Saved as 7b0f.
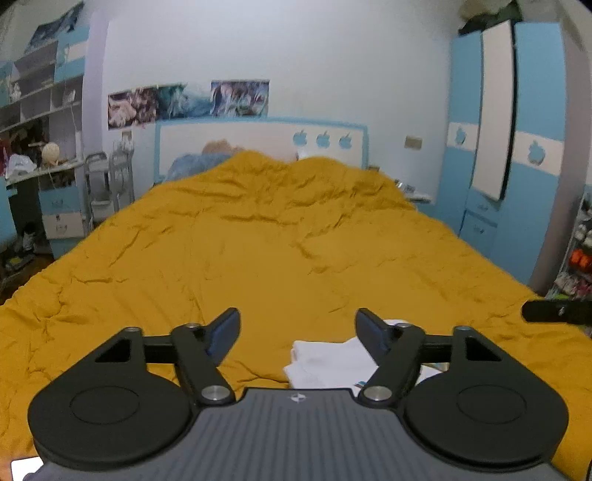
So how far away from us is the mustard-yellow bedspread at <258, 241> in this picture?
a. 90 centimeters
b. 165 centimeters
a.
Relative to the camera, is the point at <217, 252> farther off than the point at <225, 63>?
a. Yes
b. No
b.
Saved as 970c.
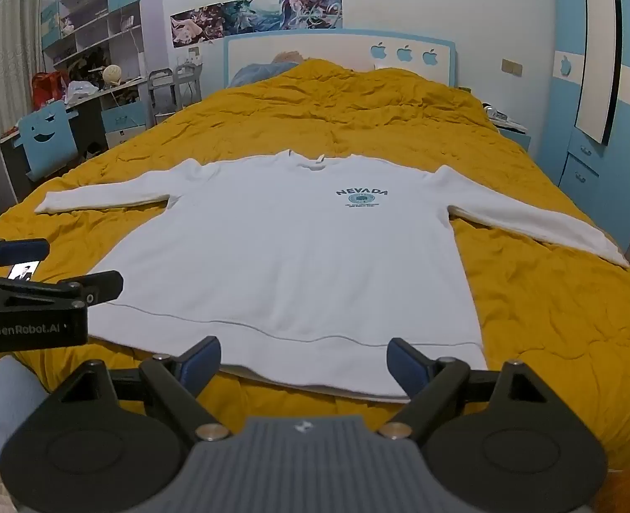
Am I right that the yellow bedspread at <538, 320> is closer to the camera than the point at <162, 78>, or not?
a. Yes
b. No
a.
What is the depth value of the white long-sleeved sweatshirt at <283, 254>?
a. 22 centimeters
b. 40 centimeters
b.
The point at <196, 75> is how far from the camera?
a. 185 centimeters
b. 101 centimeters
a.
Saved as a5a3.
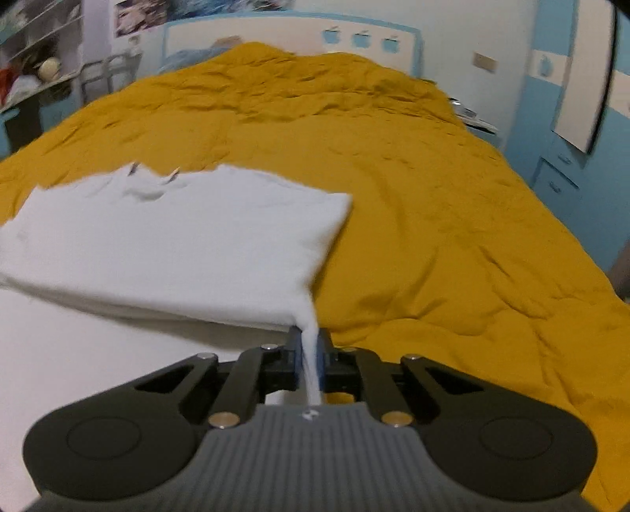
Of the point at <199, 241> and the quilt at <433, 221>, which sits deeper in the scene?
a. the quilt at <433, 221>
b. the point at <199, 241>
a.
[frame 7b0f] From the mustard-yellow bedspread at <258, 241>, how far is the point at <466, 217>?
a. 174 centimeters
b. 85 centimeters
a.
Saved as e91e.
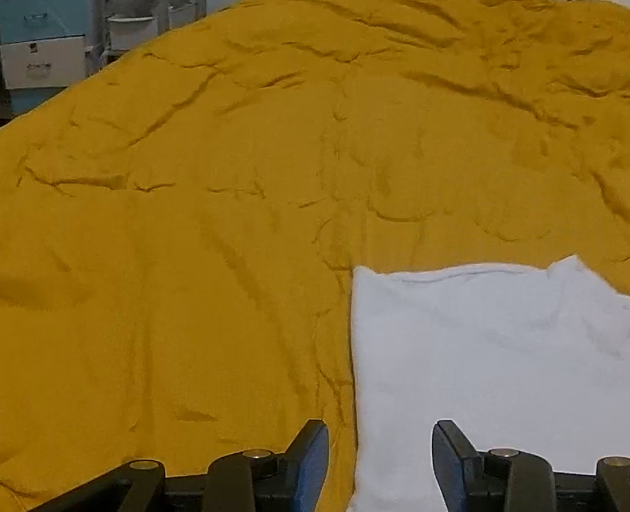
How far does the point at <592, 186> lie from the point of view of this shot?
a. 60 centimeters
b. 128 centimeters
a.
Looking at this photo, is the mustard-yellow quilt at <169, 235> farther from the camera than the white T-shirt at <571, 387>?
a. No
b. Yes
b.
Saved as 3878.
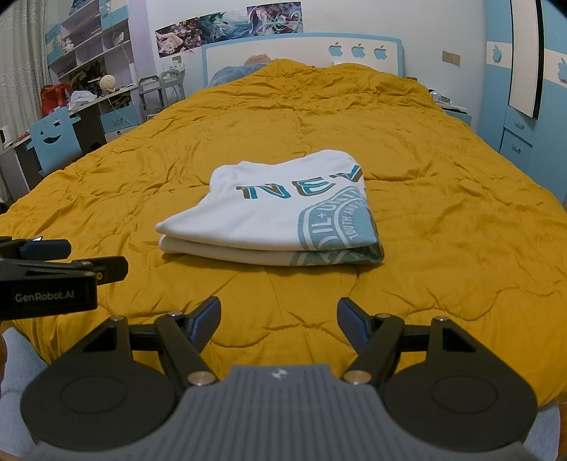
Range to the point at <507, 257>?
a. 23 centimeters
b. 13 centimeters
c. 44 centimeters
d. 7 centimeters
a.
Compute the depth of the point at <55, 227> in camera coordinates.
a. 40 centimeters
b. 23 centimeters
a.
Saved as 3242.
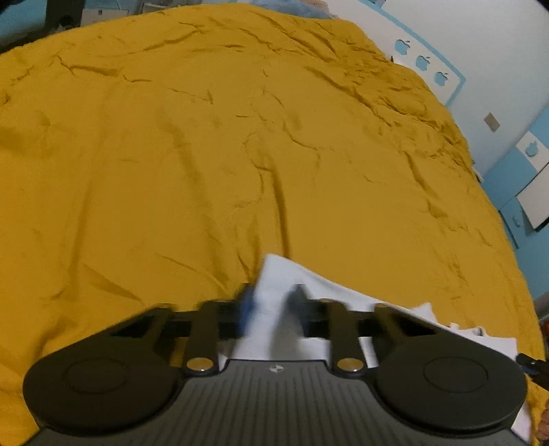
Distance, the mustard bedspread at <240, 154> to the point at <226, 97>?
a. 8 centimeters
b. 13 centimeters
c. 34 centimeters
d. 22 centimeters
b.
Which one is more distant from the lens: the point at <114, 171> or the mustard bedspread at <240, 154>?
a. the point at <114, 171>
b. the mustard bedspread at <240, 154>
b.
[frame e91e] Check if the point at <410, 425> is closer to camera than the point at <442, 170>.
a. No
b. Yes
b.
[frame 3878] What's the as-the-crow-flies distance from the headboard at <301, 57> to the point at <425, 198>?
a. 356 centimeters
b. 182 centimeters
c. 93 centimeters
b.
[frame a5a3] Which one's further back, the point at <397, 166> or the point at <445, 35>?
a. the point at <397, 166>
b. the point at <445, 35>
b.
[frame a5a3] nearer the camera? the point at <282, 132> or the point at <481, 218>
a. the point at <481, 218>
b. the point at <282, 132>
a.
